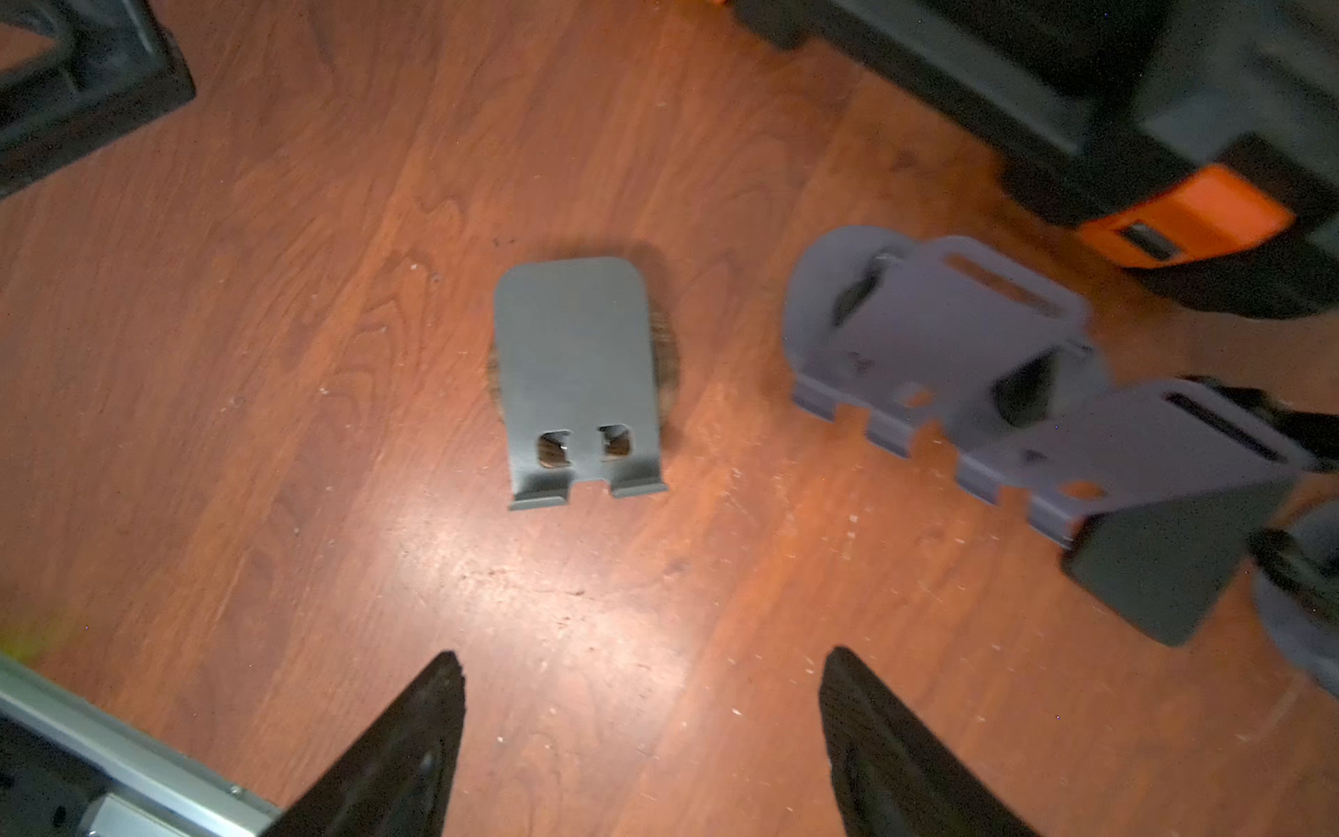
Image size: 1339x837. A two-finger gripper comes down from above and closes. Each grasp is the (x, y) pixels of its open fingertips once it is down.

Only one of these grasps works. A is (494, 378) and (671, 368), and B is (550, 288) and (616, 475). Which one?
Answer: A

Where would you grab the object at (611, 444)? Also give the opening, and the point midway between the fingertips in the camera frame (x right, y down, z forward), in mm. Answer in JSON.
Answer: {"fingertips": [[490, 391], [676, 374]], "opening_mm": 90, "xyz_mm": [-30, -13, 229]}

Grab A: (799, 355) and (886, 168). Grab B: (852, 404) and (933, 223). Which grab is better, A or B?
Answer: B

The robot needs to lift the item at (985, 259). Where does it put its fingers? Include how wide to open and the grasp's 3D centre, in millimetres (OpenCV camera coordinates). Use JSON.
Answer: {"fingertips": [[822, 430], [908, 237]], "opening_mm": 72, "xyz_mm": [80, -26, 171]}

